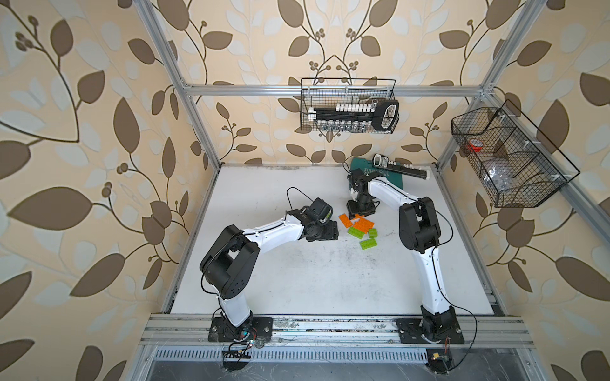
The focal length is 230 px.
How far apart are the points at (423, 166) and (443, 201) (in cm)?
22.3
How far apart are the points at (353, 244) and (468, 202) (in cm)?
55.0
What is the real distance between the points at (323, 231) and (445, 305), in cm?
40.6
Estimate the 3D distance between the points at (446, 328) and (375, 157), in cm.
75.7
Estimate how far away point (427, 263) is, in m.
0.63
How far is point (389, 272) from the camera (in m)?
0.89
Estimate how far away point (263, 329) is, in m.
0.75
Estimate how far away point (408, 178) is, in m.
1.12
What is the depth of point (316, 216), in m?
0.71
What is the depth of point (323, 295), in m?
0.83
